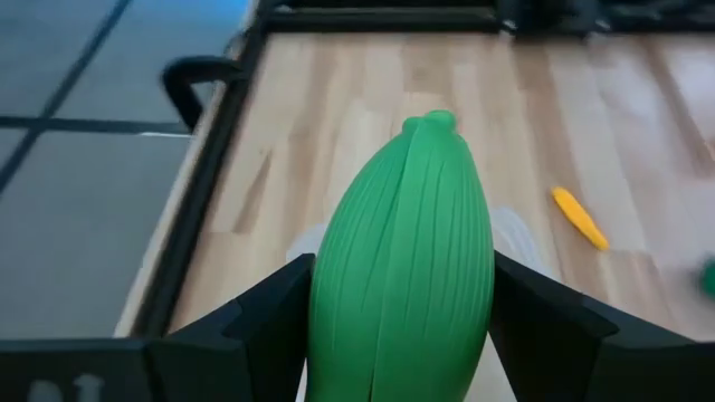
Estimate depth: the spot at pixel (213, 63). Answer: 16.1 inches.
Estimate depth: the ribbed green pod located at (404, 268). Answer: 2.9 inches.
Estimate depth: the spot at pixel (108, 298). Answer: 47.9 inches.
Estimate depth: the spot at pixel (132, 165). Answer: 59.4 inches.
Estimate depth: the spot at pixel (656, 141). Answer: 14.4 inches.
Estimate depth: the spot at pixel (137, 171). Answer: 58.7 inches.
